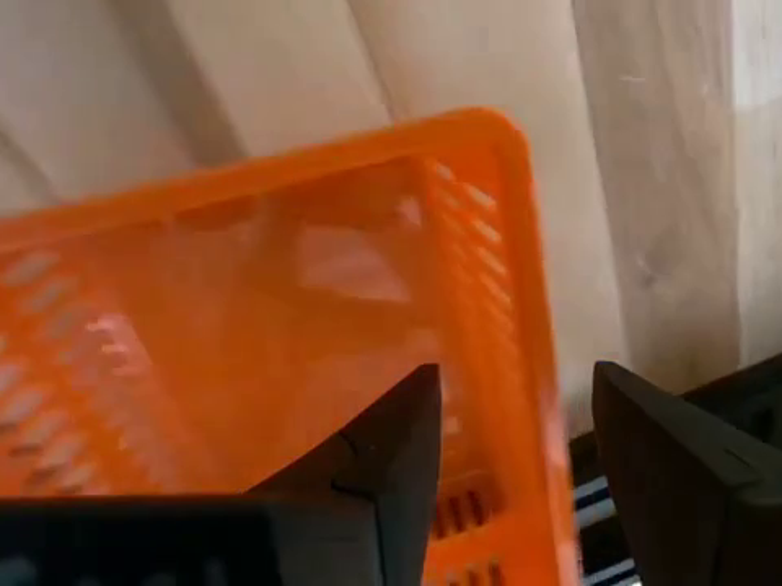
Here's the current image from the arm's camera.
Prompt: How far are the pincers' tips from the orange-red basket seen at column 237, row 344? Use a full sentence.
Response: From the fingertips, the distance to the orange-red basket seen at column 237, row 344 comes to 8.5 centimeters.

